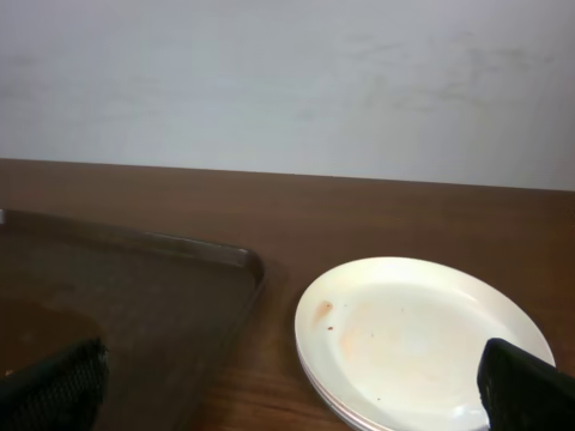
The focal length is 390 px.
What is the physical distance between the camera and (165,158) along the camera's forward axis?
66.8 centimetres

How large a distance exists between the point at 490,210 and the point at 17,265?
0.580 m

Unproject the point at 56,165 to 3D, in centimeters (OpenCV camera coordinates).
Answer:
(-40.6, -8.8, 68.4)

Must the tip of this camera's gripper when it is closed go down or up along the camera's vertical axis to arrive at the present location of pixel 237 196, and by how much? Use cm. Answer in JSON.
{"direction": "up", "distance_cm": 6.2}

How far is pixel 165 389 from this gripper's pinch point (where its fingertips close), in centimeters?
22.7

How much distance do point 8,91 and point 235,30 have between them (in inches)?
16.41

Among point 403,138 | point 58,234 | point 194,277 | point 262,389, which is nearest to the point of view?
point 262,389

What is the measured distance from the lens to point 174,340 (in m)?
0.324

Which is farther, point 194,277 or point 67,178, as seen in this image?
point 67,178

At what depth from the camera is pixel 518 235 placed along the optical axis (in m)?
0.467

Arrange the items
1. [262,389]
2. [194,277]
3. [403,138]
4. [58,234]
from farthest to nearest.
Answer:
[403,138] > [58,234] > [194,277] > [262,389]

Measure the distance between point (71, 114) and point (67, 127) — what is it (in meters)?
0.028

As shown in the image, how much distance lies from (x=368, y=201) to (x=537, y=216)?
0.221 m

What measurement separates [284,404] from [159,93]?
51.0 cm

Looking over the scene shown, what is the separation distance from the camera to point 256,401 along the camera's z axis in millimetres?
275

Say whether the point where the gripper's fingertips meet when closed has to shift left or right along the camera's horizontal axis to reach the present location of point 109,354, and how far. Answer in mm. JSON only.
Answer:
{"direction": "left", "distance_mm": 143}

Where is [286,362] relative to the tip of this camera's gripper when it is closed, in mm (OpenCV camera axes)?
(-1, 81, 211)

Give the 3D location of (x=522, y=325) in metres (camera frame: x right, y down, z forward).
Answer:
(0.185, 0.086, 0.301)

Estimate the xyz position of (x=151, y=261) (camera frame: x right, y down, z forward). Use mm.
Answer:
(-147, 50, 423)

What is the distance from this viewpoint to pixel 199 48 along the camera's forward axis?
1.862 feet

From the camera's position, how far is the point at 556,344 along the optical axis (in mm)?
318

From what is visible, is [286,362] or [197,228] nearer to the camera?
[286,362]

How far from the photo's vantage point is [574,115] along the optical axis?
0.522 metres

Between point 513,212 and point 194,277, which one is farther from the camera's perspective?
point 513,212

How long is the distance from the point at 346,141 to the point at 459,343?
0.365 meters

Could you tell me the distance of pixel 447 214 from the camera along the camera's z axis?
514 millimetres

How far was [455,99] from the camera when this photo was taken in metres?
0.540
